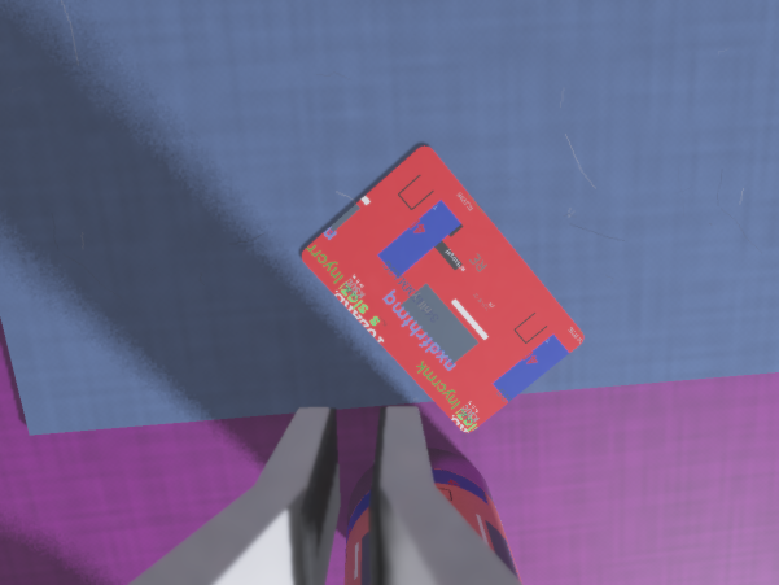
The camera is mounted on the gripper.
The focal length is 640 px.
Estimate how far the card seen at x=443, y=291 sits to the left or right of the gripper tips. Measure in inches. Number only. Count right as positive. 0.8
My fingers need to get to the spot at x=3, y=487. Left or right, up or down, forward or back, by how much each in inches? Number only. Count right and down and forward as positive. (-5.2, 2.4, 3.6)
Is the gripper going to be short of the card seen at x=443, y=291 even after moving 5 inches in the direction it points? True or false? false
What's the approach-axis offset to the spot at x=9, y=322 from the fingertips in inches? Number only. 3.5
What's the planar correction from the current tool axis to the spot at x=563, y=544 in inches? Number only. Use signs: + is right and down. (2.7, 3.7)
